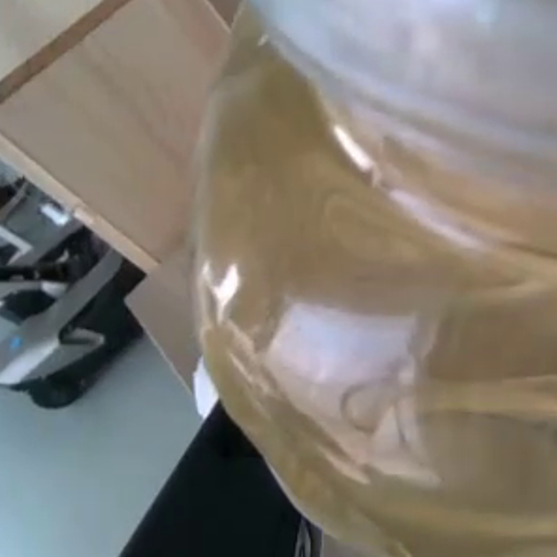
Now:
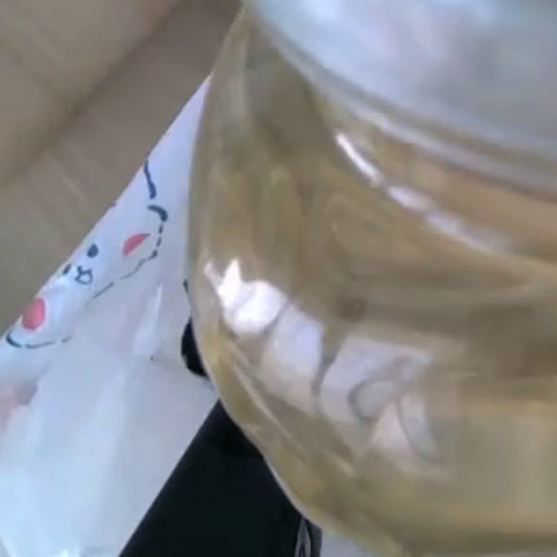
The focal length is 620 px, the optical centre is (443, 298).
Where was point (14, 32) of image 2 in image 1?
[187, 156]
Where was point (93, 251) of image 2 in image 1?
hidden
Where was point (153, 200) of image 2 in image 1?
hidden
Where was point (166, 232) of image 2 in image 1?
hidden
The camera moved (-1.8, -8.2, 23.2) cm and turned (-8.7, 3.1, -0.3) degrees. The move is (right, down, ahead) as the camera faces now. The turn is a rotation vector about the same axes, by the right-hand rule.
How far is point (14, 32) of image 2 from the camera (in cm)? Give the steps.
In image 1: (187, 156)
Lens distortion: small
With the camera's turn undone = (187, 156) rotated by (8.7, -3.1, 0.3) degrees = (134, 46)
Shift in x = 134 - 14 = 120 px
Pixels from centre = 134 - 443 = -309 px
Depth = (focal length * move right - pixels from centre * move ahead) / shift = (620 * (-1.8) - (-309) * 23.2) / 120 = (-1116 - (-7168.8)) / 120 = 6052.8 / 120 = 50.4 cm
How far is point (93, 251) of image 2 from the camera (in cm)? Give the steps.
In image 1: hidden, so can't triangulate
Estimated depth: about 21.0 cm
